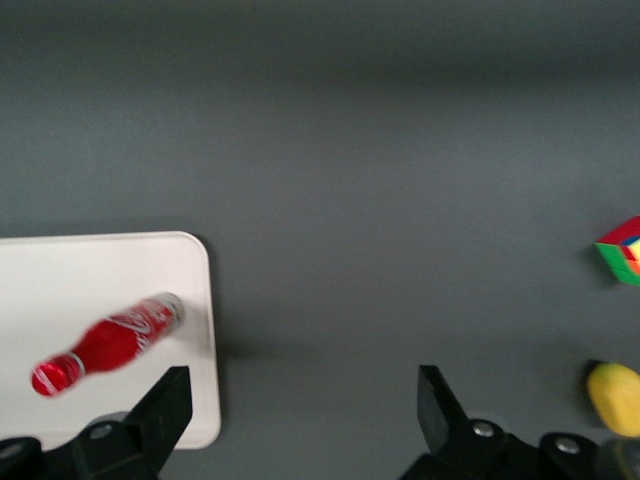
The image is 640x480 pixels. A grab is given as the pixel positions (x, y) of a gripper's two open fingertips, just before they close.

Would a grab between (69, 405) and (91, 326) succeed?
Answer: Yes

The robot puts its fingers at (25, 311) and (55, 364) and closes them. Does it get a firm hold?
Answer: No

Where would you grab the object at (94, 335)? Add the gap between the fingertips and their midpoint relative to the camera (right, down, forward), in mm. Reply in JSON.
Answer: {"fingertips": [[69, 331], [101, 383]], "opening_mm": 50, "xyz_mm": [-195, 96, 312]}

